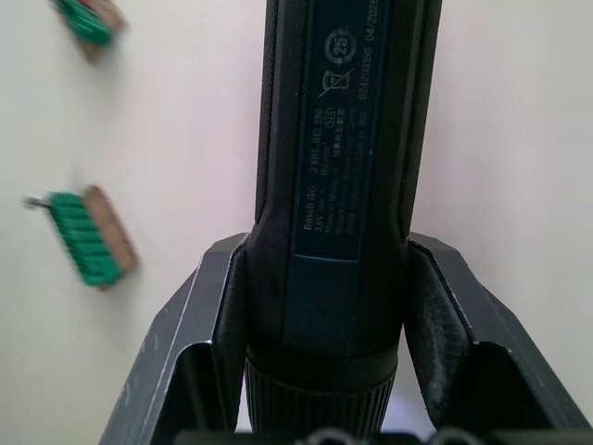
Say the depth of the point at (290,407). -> 7.8 cm
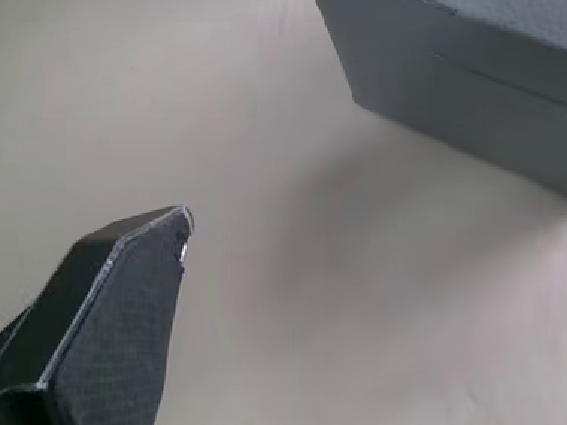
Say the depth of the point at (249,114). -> 16.7 cm
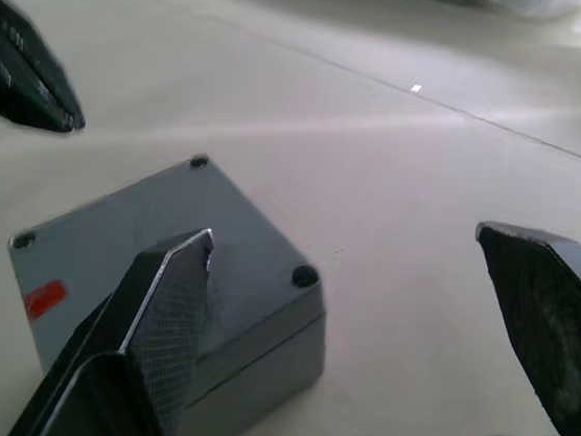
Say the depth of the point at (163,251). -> 8.2 cm
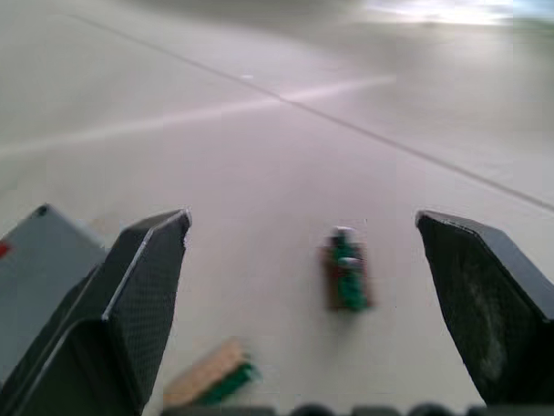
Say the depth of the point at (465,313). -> 7.6 cm
